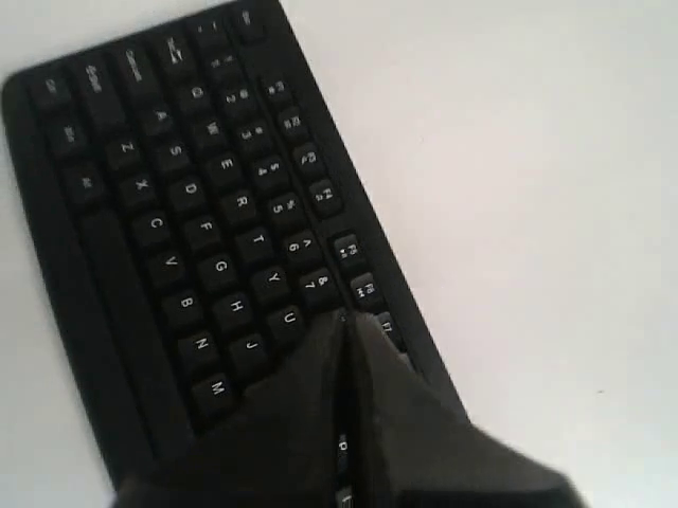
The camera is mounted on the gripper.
Query: You're trying to reach the keyboard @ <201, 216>. Move left or right?
Result: left
Query: How far do I need to slide sideways to line up with the key @ <231, 311>? No need to be exact.
Result: 46 millimetres to the left
Query: How far forward, along the gripper's axis, is the keyboard from the tips of the jaws? No need to be exact.
Result: roughly 119 millimetres
Query: Could you estimate how far the key @ <231, 311> is from the camera? No need to be exact.
Result: roughly 223 millimetres
